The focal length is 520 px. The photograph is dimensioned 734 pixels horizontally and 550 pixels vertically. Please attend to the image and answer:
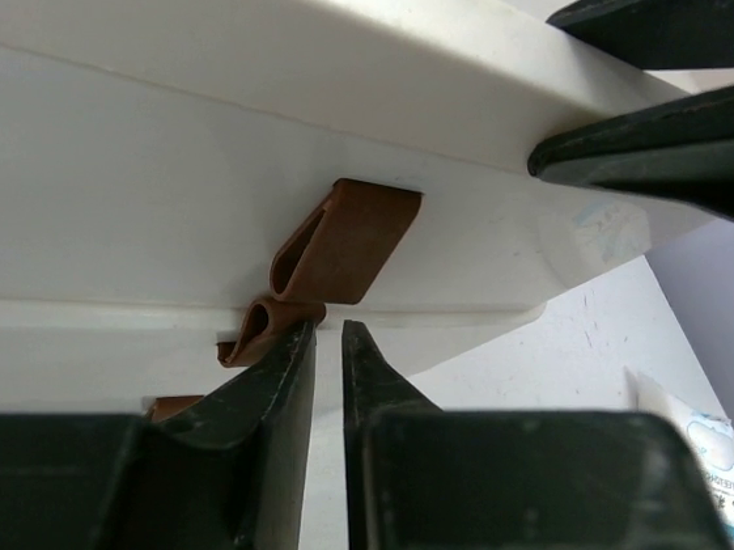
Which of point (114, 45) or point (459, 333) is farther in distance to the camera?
point (459, 333)

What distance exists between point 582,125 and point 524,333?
0.374 meters

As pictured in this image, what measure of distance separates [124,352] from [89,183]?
0.079 meters

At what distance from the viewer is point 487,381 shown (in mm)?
400

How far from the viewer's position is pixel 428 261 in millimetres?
143

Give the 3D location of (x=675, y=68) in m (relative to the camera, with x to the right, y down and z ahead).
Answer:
(0.065, -0.043, 0.109)

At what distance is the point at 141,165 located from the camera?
0.281 feet

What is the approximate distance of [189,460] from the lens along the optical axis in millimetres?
43

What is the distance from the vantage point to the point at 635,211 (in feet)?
0.483

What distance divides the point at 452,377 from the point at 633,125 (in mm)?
314

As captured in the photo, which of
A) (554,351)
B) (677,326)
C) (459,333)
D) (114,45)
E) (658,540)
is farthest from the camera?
(677,326)

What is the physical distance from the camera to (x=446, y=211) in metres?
0.119

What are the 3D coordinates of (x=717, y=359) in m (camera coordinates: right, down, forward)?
(0.422, 0.101, 0.629)

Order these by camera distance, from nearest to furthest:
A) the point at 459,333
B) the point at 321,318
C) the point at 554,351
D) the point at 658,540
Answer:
1. the point at 658,540
2. the point at 321,318
3. the point at 459,333
4. the point at 554,351

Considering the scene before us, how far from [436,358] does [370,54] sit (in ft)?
0.604

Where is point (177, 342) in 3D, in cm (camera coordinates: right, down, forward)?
(-5.6, 2.0, 15.0)

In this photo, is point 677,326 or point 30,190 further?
point 677,326

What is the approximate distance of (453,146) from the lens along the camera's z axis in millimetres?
96

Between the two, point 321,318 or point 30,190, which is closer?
point 30,190

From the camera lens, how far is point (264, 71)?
73 mm

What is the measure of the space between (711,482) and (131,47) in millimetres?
507

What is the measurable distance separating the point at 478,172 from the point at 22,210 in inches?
3.42

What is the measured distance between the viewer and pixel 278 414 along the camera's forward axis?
84 millimetres
